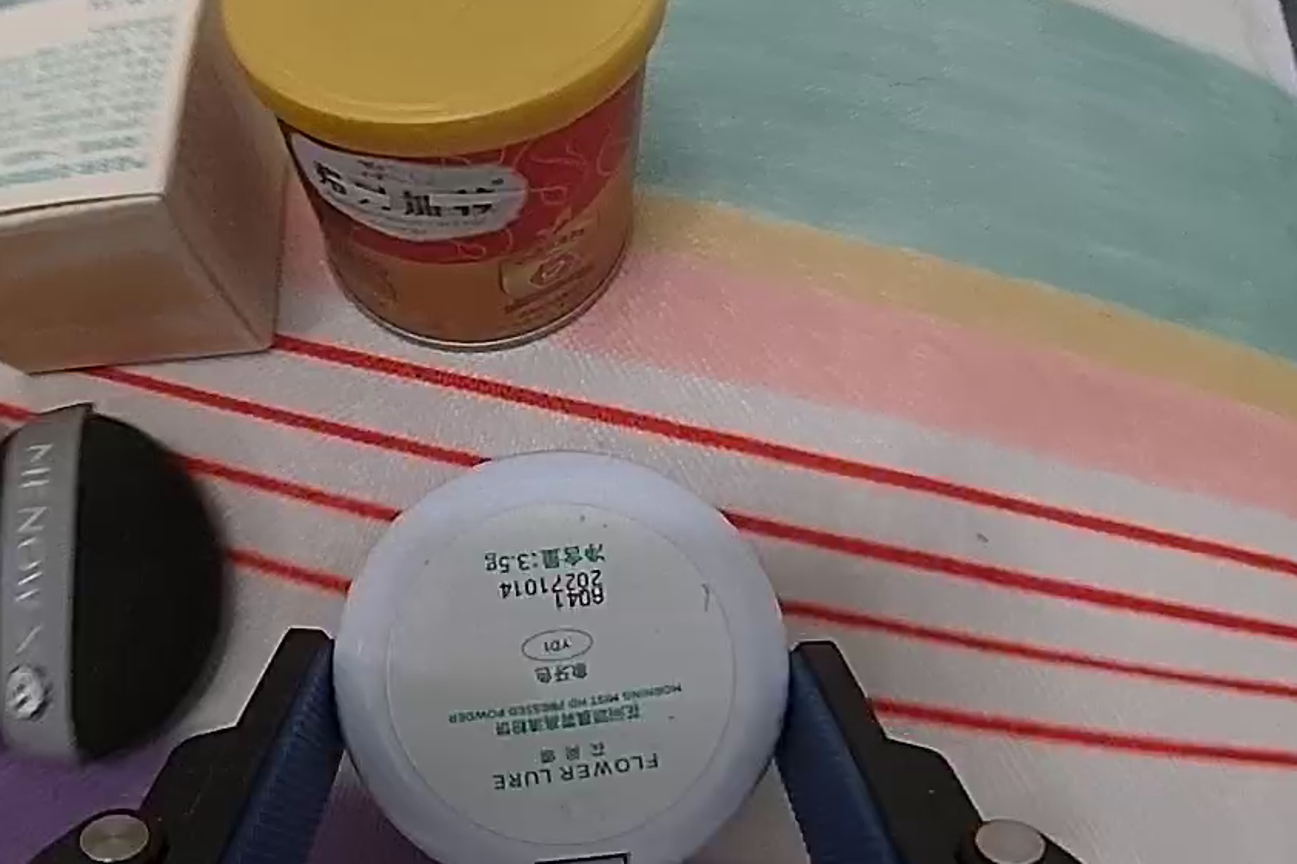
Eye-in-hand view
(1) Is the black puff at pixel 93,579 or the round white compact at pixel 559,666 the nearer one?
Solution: the round white compact
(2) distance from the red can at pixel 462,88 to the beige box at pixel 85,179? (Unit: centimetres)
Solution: 5.3 cm
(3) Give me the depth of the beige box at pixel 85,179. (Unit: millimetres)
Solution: That's 113 mm.
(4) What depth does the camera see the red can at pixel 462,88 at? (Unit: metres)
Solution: Depth: 0.105 m.
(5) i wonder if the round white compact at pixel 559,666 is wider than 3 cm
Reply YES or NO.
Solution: YES
